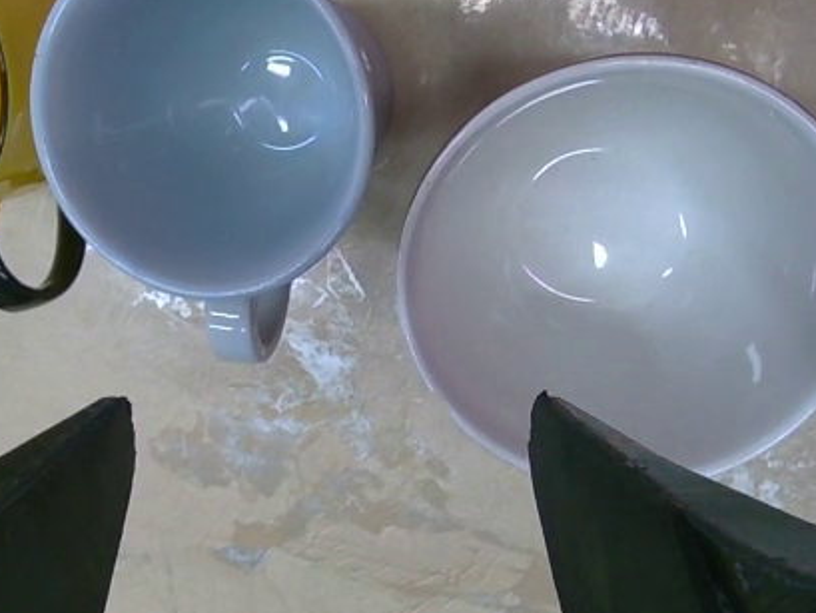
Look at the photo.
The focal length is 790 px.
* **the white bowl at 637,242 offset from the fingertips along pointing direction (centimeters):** 10.1
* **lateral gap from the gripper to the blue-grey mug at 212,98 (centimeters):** 3.8 to the left
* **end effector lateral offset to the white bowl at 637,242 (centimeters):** 9.9 to the right
